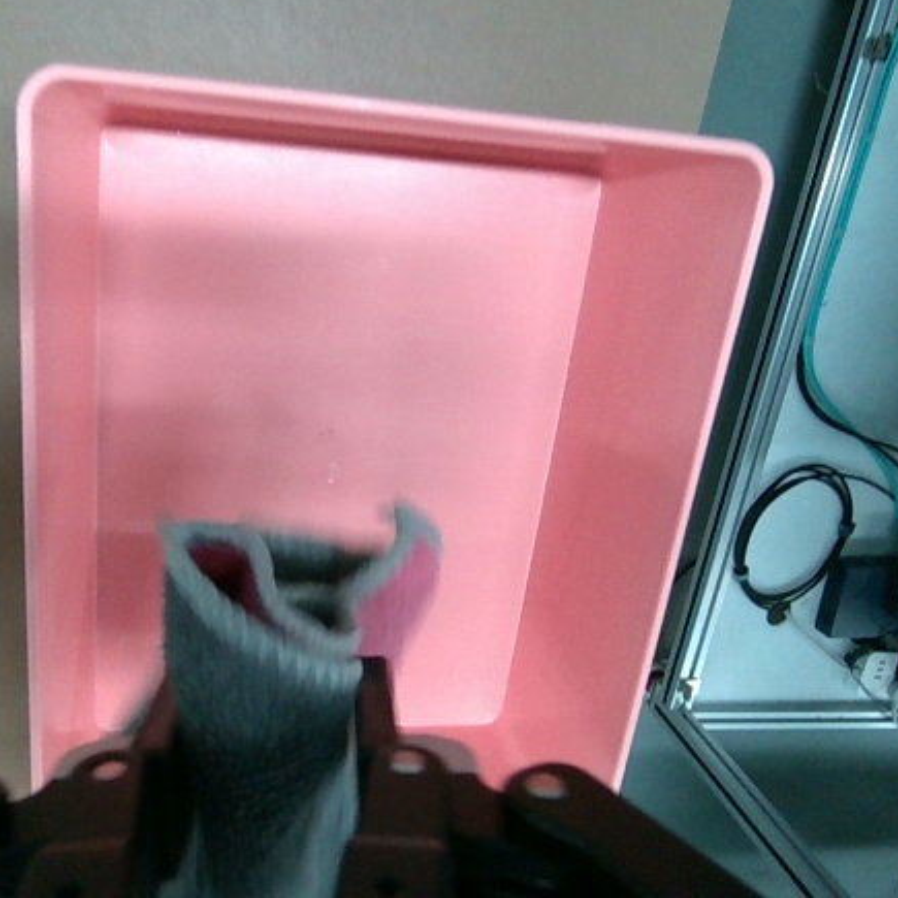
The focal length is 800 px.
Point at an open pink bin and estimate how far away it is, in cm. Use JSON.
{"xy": [574, 424], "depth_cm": 38.1}
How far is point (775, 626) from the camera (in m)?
1.34
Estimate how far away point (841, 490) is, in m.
1.23
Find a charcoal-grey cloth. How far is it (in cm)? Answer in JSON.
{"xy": [259, 692], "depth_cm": 12.7}
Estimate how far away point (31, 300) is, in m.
0.24
